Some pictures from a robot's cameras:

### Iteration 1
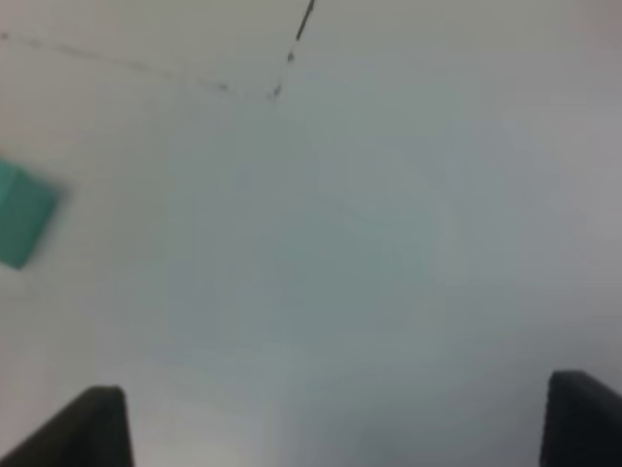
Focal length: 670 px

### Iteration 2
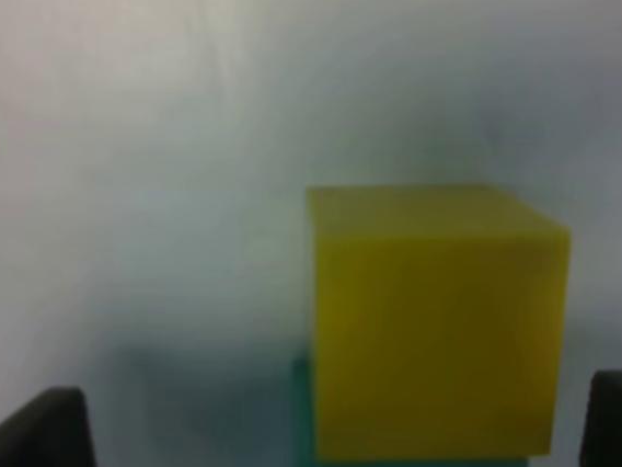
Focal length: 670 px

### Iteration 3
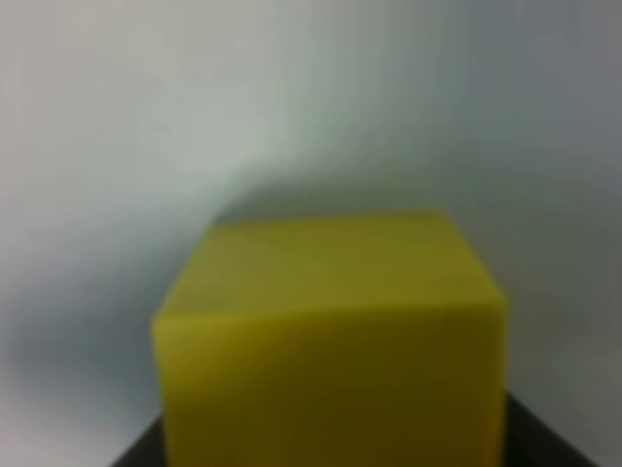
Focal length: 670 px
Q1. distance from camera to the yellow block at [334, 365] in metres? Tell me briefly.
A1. I'd say 0.081m.

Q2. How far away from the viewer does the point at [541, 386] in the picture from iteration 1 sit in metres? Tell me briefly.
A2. The depth is 0.280m.

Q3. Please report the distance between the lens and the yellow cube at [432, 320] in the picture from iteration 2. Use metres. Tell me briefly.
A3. Maybe 0.104m.

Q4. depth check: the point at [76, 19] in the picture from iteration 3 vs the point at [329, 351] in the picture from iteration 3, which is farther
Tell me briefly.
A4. The point at [76, 19] in the picture from iteration 3 is the more distant one.

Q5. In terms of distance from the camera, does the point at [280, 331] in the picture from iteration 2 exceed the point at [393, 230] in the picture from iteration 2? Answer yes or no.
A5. Yes

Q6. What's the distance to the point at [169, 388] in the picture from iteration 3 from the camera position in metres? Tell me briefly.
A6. 0.082m.

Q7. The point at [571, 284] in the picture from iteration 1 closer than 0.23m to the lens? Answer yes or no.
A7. No

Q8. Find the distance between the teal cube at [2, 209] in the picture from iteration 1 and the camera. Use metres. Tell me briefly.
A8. I'd say 0.287m.

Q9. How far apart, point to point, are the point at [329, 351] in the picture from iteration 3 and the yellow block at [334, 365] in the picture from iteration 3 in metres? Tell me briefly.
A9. Close to 0.002m.

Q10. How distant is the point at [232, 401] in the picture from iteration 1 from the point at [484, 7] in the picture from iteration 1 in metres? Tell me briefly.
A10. Just about 0.236m.

